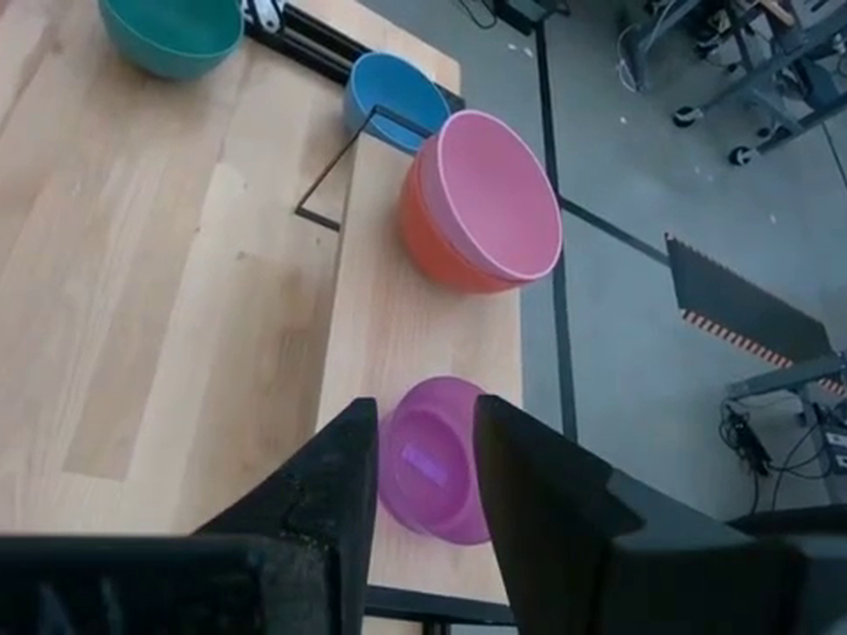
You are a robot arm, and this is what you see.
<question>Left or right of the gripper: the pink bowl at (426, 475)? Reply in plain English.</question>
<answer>The side of the gripper that the pink bowl at (426, 475) is on is the right.</answer>
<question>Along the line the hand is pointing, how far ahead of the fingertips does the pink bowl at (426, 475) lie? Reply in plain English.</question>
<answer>The pink bowl at (426, 475) lies ahead of the gripper tips, along the gripper axis, by 270 millimeters.</answer>
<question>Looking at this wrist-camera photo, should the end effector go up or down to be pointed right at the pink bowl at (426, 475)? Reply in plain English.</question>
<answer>In the camera picture, the vertical way to aim at the pink bowl at (426, 475) is down.</answer>
